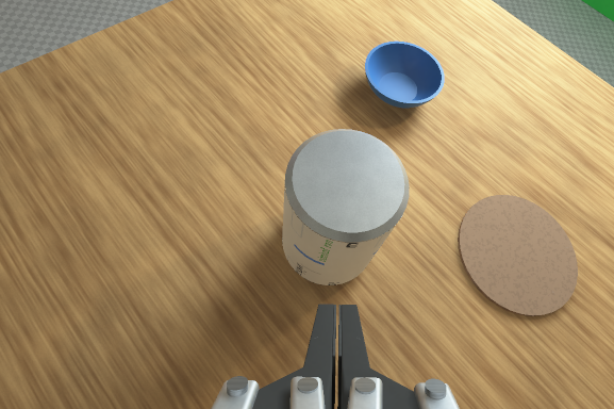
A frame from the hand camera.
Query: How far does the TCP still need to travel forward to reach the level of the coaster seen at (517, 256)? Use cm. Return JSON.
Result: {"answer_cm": 20.7}
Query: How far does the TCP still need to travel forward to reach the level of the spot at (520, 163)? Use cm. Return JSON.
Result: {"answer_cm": 27.0}
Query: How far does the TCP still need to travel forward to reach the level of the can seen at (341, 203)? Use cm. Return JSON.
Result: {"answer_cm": 10.1}
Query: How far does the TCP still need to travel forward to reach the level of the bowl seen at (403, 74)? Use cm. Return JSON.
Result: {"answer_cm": 31.3}
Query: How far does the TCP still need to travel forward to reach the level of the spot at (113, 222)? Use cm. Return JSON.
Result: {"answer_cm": 18.3}
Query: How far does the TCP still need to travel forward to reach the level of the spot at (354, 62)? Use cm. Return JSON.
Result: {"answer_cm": 31.9}
